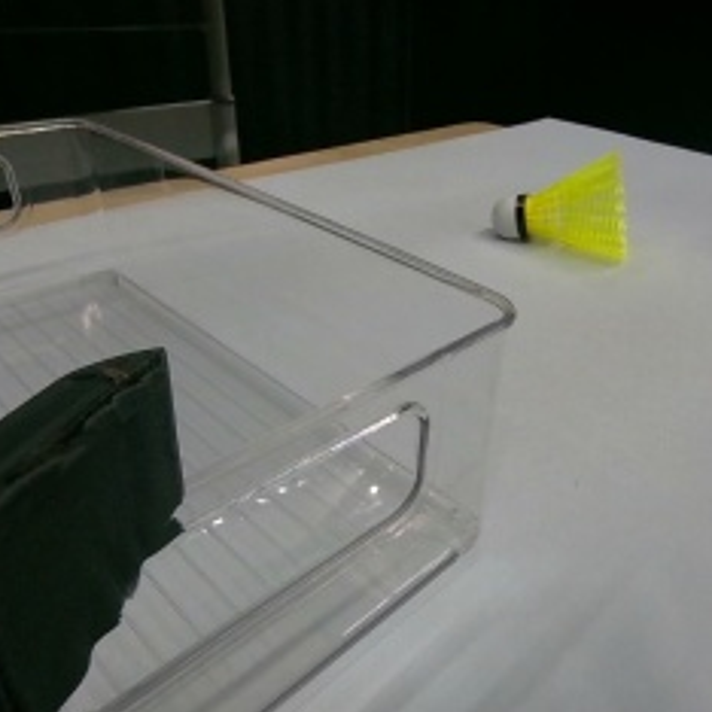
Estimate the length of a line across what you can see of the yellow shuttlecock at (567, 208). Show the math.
Actual size ≈ 7.8 cm
Opposite edges: (494, 208), (625, 208)
Size in the image = 625 - 494 = 131 px
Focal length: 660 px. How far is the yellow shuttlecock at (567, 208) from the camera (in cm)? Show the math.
Distance from the camera = focal length * actual size / size in the image = 660 * 7.8 / 131 = 39.3 cm
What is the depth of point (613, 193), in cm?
38.7
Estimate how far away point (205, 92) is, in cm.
191.9
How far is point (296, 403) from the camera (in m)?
0.26
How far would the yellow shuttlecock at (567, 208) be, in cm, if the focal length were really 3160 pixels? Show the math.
Distance from the camera = focal length * actual size / size in the image = 3160 * 7.8 / 131 = 188.2 cm
